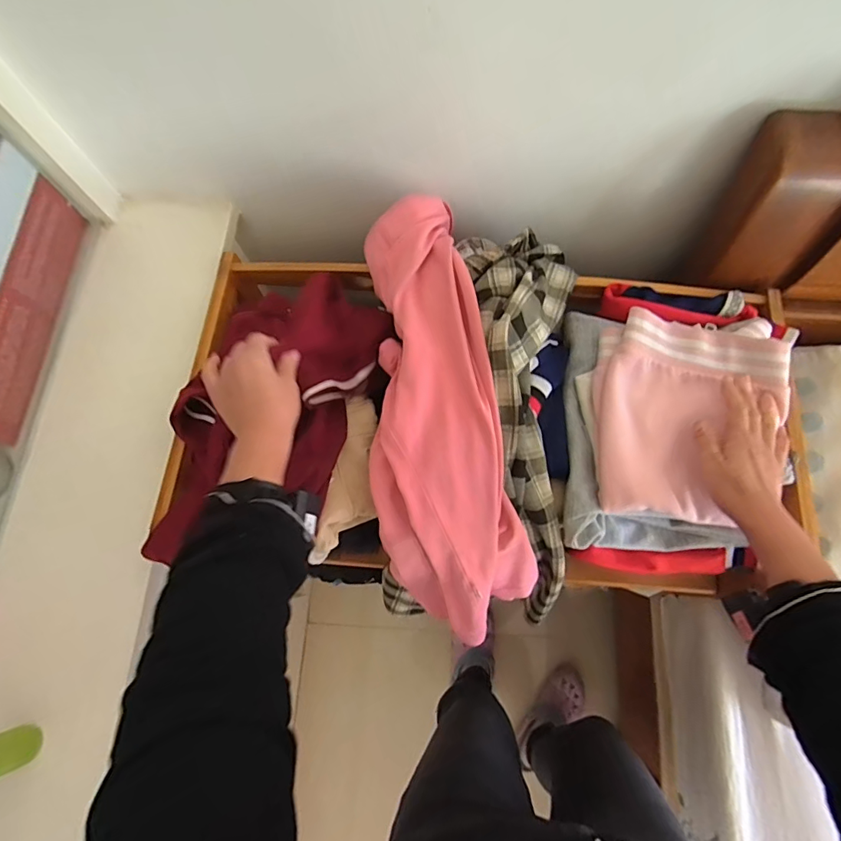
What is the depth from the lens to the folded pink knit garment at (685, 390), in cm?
48.7
